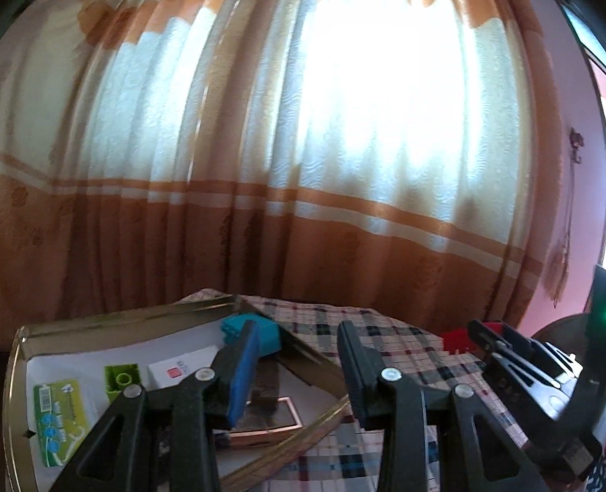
So how much further back is the teal block @ (271,336) than the white card @ (179,367), then?
approximately 5.6 centimetres
Give me the difference in range between the green block @ (122,379) and the spot at (439,419), the first being farther.
approximately 7.5 centimetres
When you look at this picture and think about how far things are from the camera, which would you say is nearer, the spot at (107,342) or the spot at (169,178)?
the spot at (107,342)
Work out how far the spot at (87,206) is from the camera's viewpoint.
approximately 75.4 centimetres
How much distance separates the camera from the spot at (290,246)?
approximately 56.4 centimetres
For this image, determine the depth of the spot at (361,199).
approximately 53.6 centimetres
